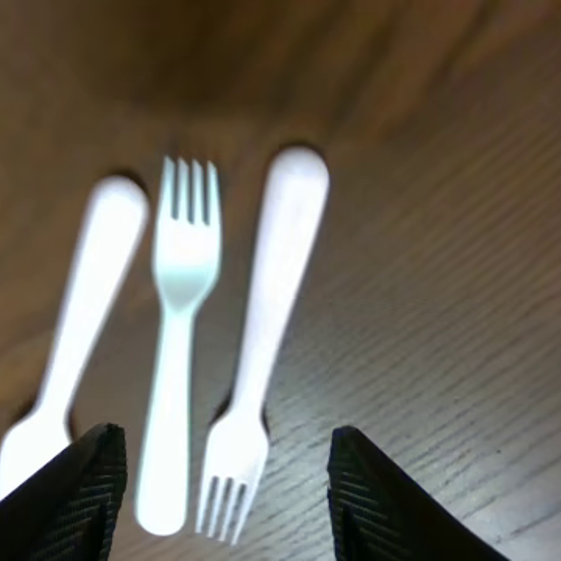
Lateral offset, tool tip to the white spoon? In m, please. Tell me briefly.
Answer:
Best guess: 0.085 metres left.
Quick sanity check: is the fork at (237, 446) closer than 0.089 metres to the end effector tips? (yes/no)
Answer:
no
what's the forward distance to the white spoon from the fingertips along the gripper's axis
In m, please. Answer in a sentence.
Answer:
That'd be 0.103 metres.
